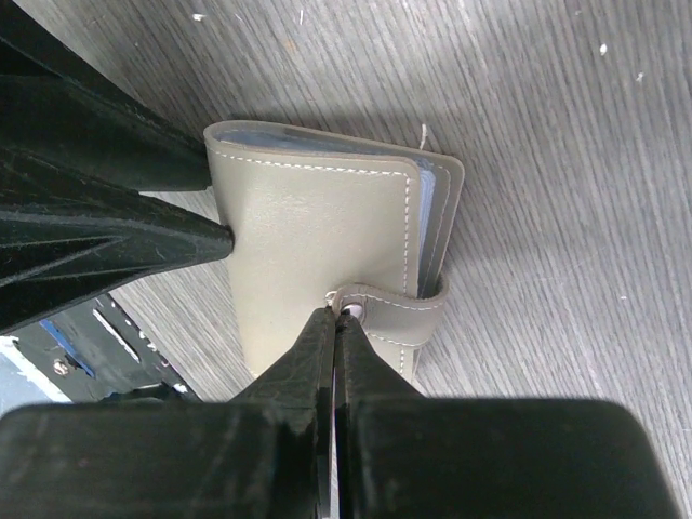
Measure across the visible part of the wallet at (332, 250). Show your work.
True size ≈ 6.9 cm
Edges: (234, 248), (444, 254)
Apparent size = √((444 - 234)² + (254 - 248)²) = 210 px
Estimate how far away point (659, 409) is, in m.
0.173
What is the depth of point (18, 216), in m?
0.098
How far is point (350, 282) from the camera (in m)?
0.142
